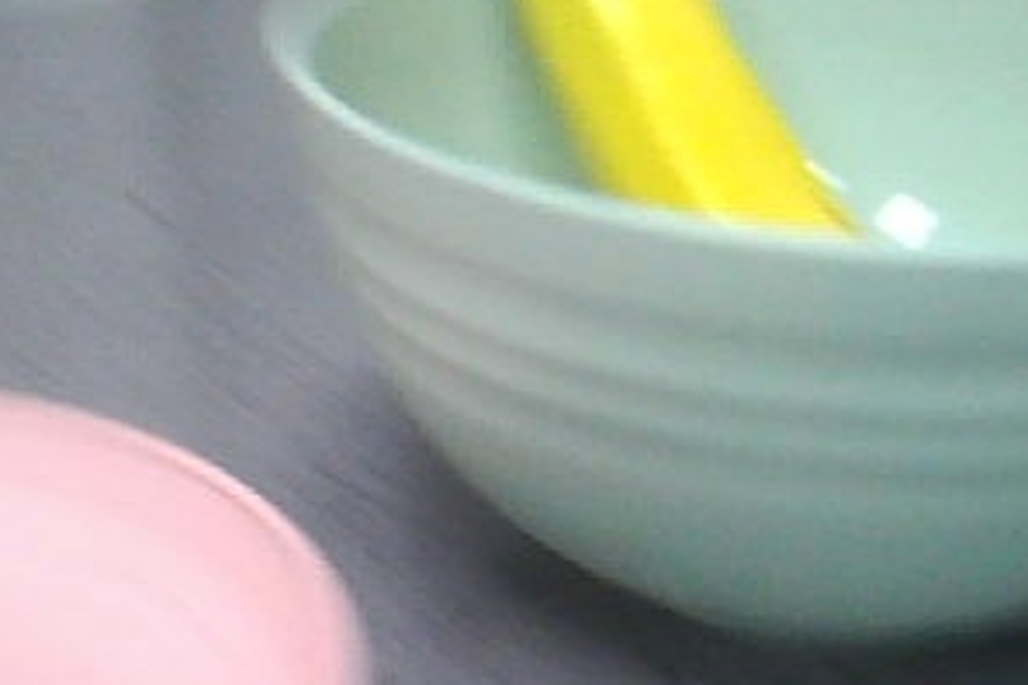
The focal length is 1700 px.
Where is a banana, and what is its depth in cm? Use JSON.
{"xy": [673, 119], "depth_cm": 34.3}
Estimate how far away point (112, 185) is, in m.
0.50
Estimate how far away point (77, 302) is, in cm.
42.1
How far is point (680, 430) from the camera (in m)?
0.25
